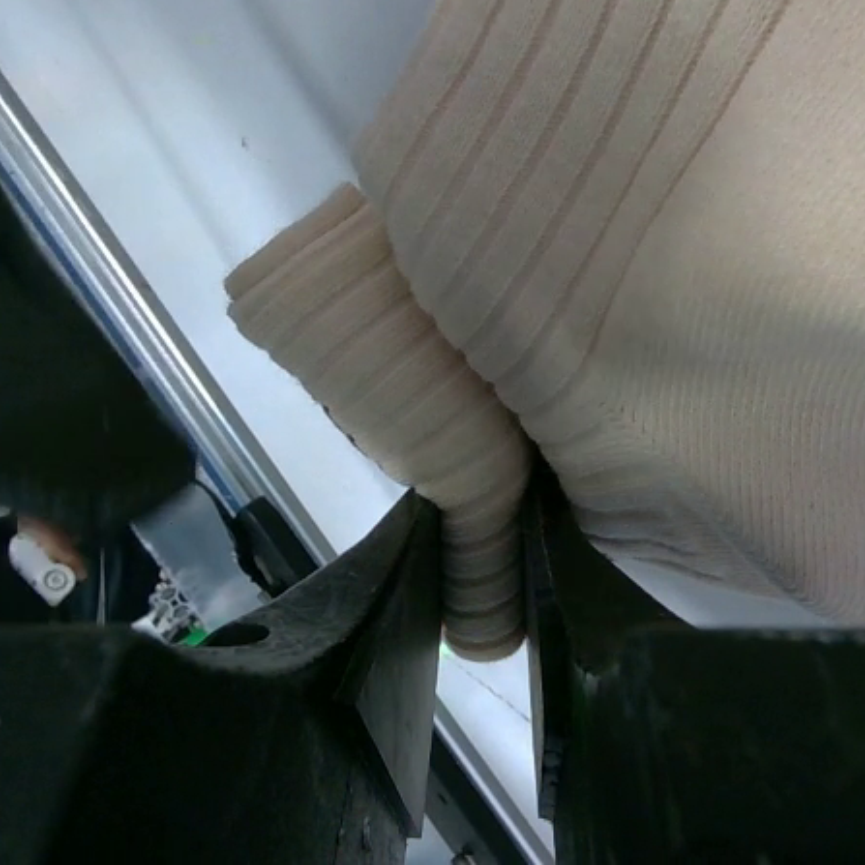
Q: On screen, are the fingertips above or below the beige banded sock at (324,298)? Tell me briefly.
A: The fingertips appear below the beige banded sock at (324,298) in the photo.
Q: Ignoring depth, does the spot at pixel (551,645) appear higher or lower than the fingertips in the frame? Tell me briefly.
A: In the frame, the spot at pixel (551,645) appears lower than the fingertips.
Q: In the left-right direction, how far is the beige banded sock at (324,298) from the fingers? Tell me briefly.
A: About 0.024 meters left, I think.
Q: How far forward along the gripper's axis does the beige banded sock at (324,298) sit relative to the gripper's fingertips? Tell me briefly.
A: The beige banded sock at (324,298): 0.007 meters.
